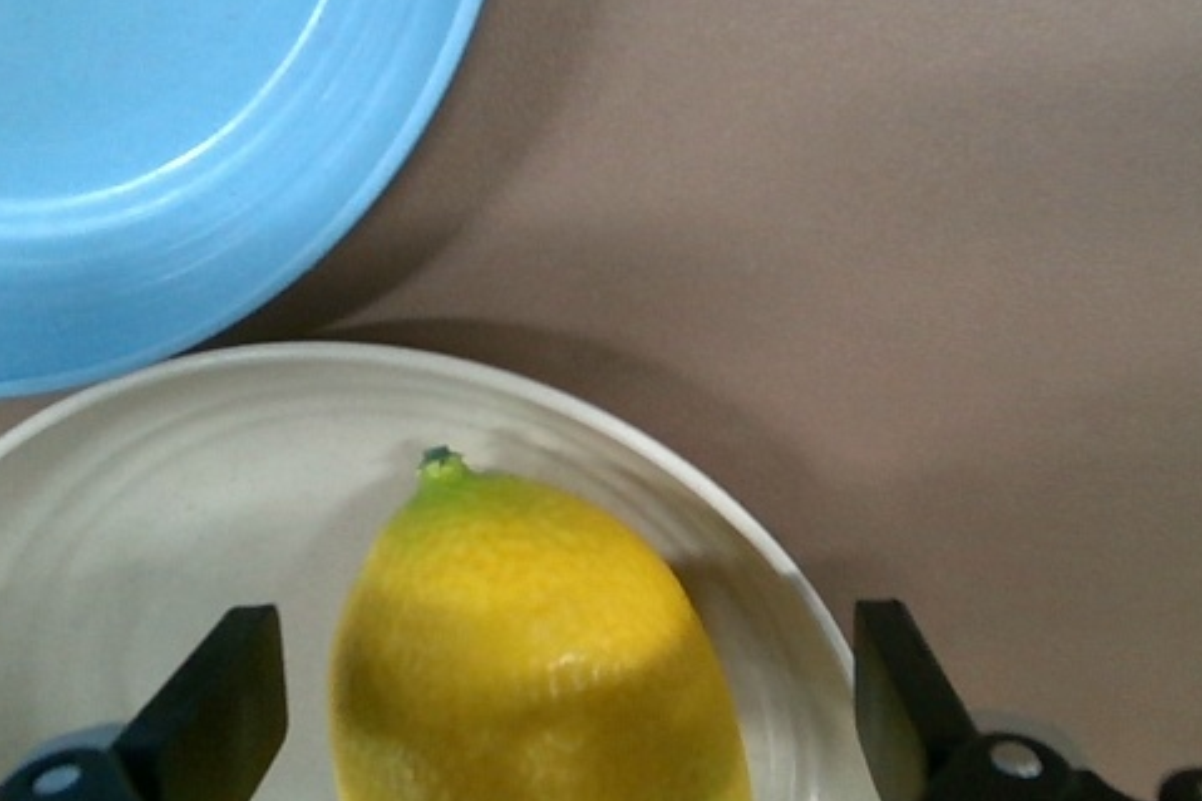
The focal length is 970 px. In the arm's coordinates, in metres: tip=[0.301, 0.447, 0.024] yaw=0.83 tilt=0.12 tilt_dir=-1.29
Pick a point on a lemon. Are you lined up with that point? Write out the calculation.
Lemon: pixel (528, 661)
Going straight down, the gripper lands at: (572, 616)
Gap right in the image ≈ -0.004 m
Gap up in the image ≈ 0.007 m, ignoring height (the point only appears below the landing spot because of the viewpoint)
Image right, in the arm's axes = (cos(yaw), sin(yaw)) = (cos(0.83), sin(0.83)) = (0.675, 0.738)
Image up, in the arm's axes = (-sin(yaw), cos(yaw)) = (-0.738, 0.675)
Move = gap right · image right + gap up · image up = -0.004 · (0.675, 0.738) + 0.007 · (-0.738, 0.675) = (-0.008, 0.002) m
New position = tip + move = (0.301, 0.447) + (-0.008, 0.002) = (0.293, 0.449) m
Length of the move = √((-0.008)² + 0.002²) = 0.008 m
Lined up (within 0.02 m)? 0.008 < 0.02, so yes
